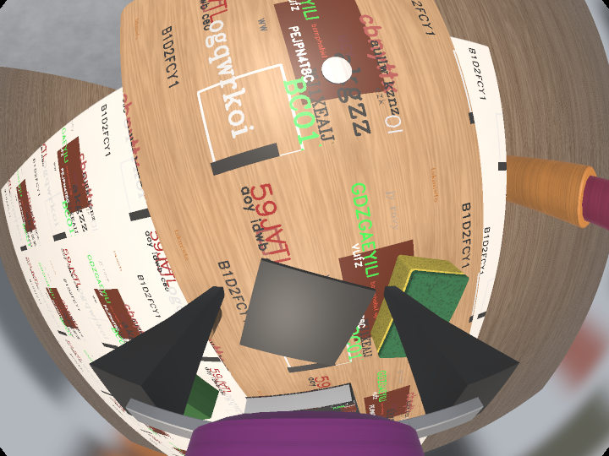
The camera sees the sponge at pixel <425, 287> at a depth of 15.0 cm.
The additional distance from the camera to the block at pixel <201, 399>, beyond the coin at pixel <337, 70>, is 7.0 cm.
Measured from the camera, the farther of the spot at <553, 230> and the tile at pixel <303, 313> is the spot at <553, 230>.
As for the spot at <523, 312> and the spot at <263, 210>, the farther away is the spot at <523, 312>.
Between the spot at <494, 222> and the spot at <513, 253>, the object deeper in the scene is the spot at <513, 253>.
